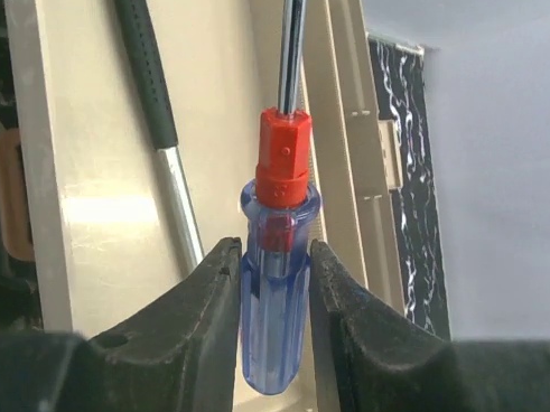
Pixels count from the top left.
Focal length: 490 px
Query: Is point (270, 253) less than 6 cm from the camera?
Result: No
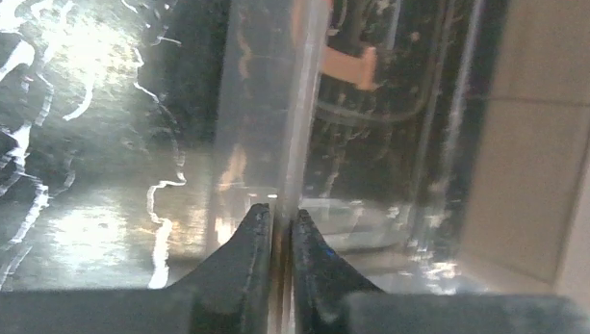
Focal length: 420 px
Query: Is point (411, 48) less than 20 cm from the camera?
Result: No
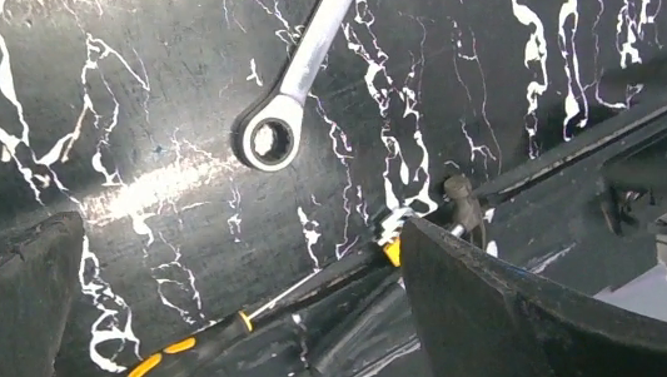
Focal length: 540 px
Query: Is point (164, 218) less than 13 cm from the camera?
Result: No
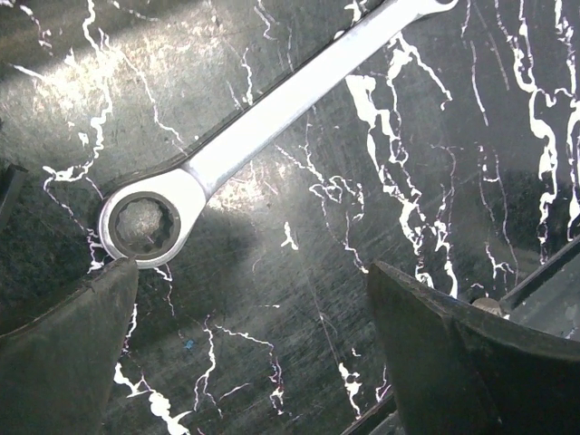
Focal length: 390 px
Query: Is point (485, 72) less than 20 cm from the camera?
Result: No
